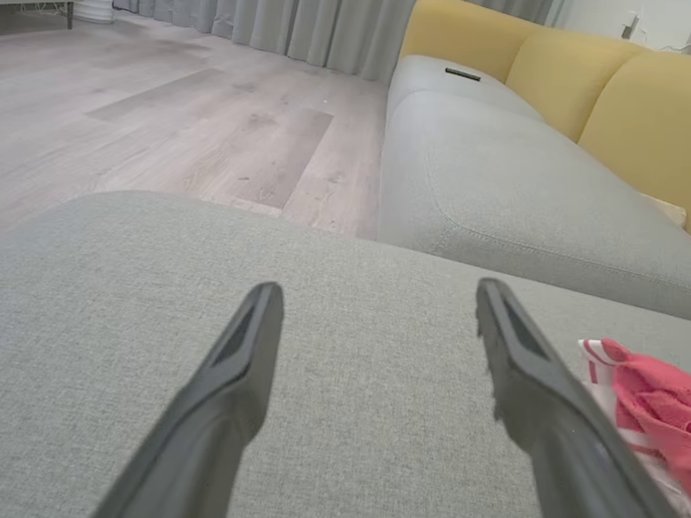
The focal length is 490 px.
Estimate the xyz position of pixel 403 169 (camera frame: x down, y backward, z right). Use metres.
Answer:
(-0.186, -1.010, 0.120)

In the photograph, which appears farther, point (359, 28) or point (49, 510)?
point (359, 28)

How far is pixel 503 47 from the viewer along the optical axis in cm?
265.9

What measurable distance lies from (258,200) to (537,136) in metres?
0.765

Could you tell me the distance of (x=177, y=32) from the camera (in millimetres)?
3333

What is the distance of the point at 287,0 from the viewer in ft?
11.451

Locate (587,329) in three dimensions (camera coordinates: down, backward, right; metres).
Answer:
(0.061, -0.409, 0.207)

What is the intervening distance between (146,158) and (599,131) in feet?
4.539

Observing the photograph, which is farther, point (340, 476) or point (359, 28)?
point (359, 28)

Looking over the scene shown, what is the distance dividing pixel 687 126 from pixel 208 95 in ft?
5.959

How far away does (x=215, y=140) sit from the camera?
5.613ft

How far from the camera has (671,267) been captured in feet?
2.329

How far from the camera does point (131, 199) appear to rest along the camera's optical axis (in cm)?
47.6

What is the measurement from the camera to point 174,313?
0.318m

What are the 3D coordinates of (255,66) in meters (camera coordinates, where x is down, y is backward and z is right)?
(-1.169, -2.996, -0.543)

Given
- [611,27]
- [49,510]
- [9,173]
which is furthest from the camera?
[611,27]

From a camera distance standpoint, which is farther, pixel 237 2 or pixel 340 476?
pixel 237 2

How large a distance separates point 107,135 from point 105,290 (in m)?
1.379

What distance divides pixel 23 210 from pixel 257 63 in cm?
236.4

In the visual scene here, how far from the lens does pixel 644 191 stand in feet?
3.849

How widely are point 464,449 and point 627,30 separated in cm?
248.7

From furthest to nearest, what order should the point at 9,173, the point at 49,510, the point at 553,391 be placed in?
the point at 9,173, the point at 49,510, the point at 553,391

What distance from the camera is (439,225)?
2.319 feet
